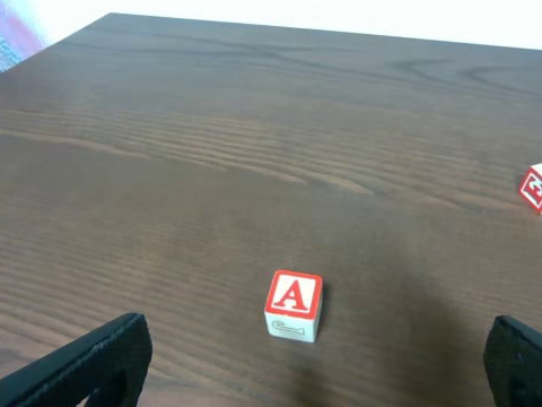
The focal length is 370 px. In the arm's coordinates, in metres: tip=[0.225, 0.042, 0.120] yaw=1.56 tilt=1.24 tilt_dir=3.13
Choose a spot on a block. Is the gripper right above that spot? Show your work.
Block: pixel (293, 310)
Where the gripper would land: below the picture
Error right in the picture ≈ -0.011 m
Error up in the picture ≈ 0.063 m
Picture right, in the arm's axes = (cos(yaw), sin(yaw)) = (cos(1.56), sin(1.56)) = (0.011, 1.000)
Picture up, in the arm's axes = (-sin(yaw), cos(yaw)) = (-1.000, 0.011)
Move = error right × picture right + error up × picture up = -0.011 × (0.011, 1.000) + 0.063 × (-1.000, 0.011) = (-0.063, -0.010) m
New position = tip + move = (0.225, 0.042) + (-0.063, -0.010) = (0.162, 0.032) m
Length of the move = √((-0.063)² + (-0.010)²) = 0.064 m
Lined up (within 0.02 m)? 0.064 ≥ 0.02, so no
